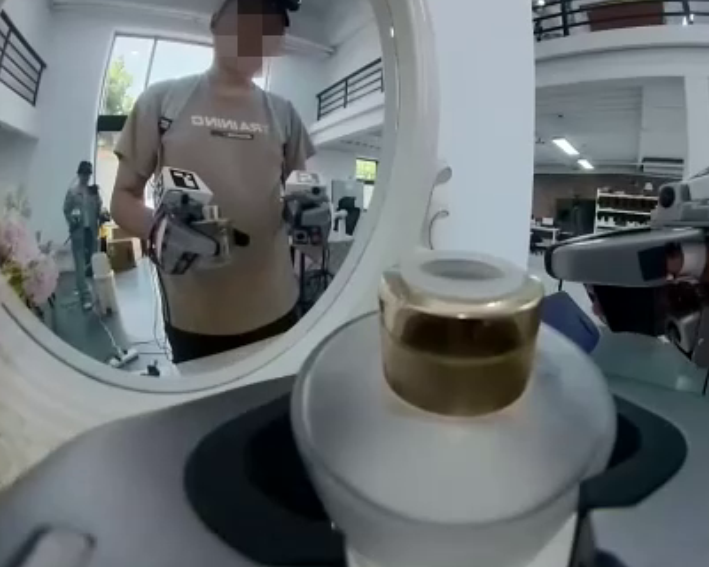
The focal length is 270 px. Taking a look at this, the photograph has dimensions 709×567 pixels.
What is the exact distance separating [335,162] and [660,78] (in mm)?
4726

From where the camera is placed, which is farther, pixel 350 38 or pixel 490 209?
pixel 350 38

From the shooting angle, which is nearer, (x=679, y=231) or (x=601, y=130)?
(x=679, y=231)

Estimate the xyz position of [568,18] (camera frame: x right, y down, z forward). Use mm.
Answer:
(1937, -2707, 1296)

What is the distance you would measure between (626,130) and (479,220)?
434.6cm

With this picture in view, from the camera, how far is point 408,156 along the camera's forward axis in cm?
29.3

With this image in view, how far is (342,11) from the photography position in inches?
121.95

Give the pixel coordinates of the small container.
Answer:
(454,417)

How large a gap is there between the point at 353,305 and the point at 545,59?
306.6cm

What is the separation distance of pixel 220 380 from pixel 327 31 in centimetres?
562.6

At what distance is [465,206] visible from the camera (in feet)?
1.48

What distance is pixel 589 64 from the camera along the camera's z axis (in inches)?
50.01

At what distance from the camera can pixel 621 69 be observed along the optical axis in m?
1.06

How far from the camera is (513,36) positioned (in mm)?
439

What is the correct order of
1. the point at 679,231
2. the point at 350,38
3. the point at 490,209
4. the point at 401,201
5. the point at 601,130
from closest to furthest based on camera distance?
the point at 679,231 → the point at 401,201 → the point at 490,209 → the point at 601,130 → the point at 350,38

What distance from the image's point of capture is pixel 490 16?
359 millimetres

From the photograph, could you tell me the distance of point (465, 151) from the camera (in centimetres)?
41.2

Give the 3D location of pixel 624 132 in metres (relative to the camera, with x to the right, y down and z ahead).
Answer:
(3.779, -2.174, 2.143)
